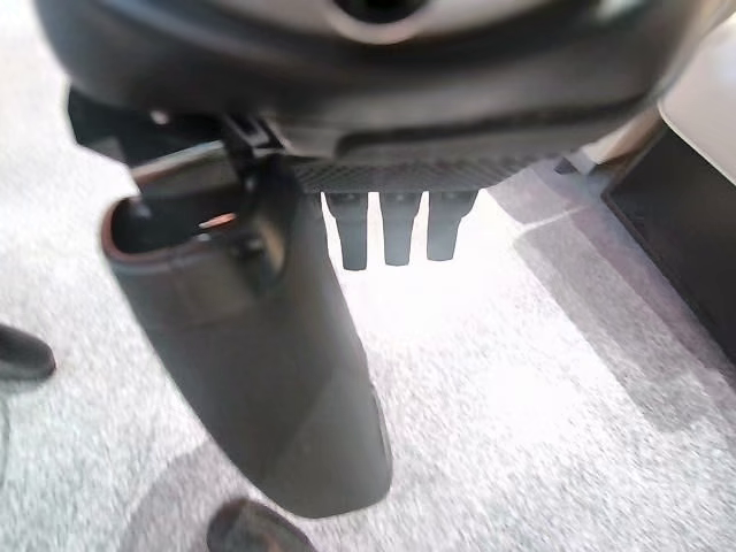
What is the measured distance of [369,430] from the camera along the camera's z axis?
8.8 centimetres

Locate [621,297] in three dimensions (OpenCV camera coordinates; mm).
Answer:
(389, 16, 534)

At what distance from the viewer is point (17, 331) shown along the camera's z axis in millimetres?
418

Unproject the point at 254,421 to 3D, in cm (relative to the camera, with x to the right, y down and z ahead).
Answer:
(-2.4, 2.8, 7.2)

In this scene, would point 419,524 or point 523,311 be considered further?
point 523,311

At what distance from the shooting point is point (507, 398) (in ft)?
1.480

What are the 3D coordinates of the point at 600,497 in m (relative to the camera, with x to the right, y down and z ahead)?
(0.266, 0.241, 0.396)

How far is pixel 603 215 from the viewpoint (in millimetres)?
623

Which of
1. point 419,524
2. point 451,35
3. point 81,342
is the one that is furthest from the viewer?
point 81,342

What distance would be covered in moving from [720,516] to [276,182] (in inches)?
23.68

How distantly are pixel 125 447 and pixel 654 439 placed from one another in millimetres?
645

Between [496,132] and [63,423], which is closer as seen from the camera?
[496,132]

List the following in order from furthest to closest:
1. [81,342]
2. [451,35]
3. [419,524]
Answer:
1. [81,342]
2. [419,524]
3. [451,35]

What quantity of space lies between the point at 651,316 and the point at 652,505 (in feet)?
0.850

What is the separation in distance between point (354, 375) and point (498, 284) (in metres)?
0.505

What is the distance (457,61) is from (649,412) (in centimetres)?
56.6

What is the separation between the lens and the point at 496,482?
1.318 ft

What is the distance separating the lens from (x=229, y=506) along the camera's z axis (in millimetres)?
384

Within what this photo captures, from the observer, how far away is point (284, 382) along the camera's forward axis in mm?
70

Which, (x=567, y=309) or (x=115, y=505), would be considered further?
(x=567, y=309)

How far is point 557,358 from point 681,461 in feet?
0.578

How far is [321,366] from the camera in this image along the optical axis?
0.072 meters

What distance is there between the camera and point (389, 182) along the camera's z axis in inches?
2.75
